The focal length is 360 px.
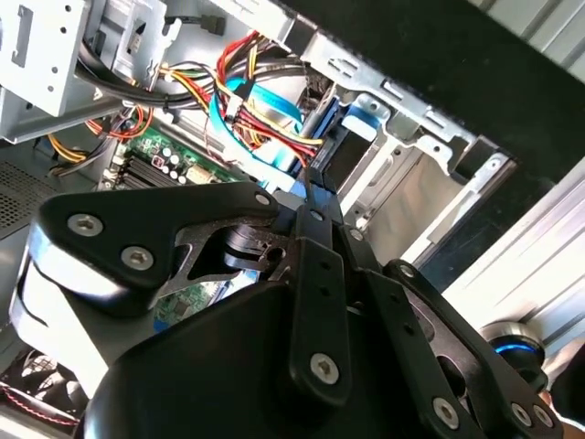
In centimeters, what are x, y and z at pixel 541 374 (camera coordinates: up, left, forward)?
(-15.8, -25.3, 36.1)

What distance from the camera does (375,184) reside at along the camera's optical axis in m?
0.34

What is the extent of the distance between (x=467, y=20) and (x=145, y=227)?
132 mm

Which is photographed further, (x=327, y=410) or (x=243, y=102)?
(x=243, y=102)

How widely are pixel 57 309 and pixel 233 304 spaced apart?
3.6 centimetres

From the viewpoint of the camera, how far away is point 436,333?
0.11 m

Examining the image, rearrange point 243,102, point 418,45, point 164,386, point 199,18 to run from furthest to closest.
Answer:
point 199,18 > point 243,102 > point 418,45 > point 164,386

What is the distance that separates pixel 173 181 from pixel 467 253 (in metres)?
0.27

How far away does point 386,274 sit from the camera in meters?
0.12

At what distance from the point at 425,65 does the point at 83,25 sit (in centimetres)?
15.4

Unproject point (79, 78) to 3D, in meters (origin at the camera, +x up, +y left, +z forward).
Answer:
(0.088, 0.133, 0.225)

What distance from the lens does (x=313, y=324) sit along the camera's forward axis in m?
0.07

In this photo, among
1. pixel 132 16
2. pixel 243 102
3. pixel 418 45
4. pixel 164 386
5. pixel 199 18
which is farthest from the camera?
pixel 199 18

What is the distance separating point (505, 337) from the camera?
37.7 centimetres

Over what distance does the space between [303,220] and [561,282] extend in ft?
1.19

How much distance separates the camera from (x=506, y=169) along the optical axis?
0.15 meters

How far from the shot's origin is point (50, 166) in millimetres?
361

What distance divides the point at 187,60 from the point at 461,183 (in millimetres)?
256

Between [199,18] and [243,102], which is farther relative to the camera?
[199,18]

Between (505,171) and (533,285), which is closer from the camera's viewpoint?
(505,171)

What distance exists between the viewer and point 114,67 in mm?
272

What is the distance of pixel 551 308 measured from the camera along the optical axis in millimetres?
375

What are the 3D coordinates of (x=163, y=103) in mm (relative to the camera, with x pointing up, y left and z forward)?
(89, 100, 280)
